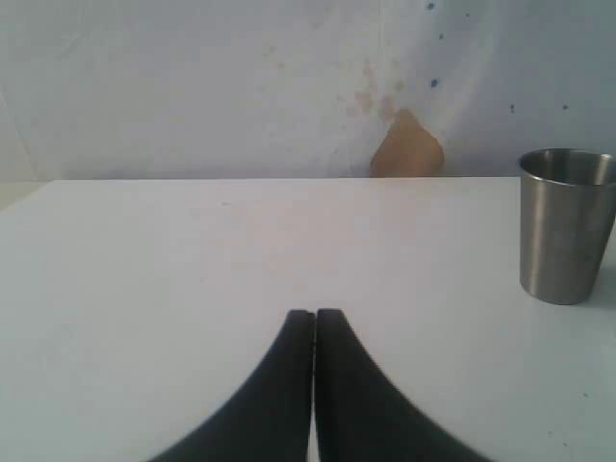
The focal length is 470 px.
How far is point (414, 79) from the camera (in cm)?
68.8
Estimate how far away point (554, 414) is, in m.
0.324
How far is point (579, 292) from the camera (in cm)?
42.6
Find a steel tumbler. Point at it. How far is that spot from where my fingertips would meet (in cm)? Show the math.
Where the fingertips would meet: pixel (312, 336), depth ≈ 12.0 cm
Steel tumbler: pixel (566, 225), depth ≈ 38.9 cm
Forward = object depth - fingertip depth = 38.9 - 12.0 = 26.9 cm
Right of the fingertips ≈ 21.0 cm
Down from the fingertips ≈ -1.9 cm
Straight-line distance = sqrt(forward^2 + right^2 + down^2) = sqrt(26.9^2 + 21.0^2 + (-1.9)^2) = 34.2 cm
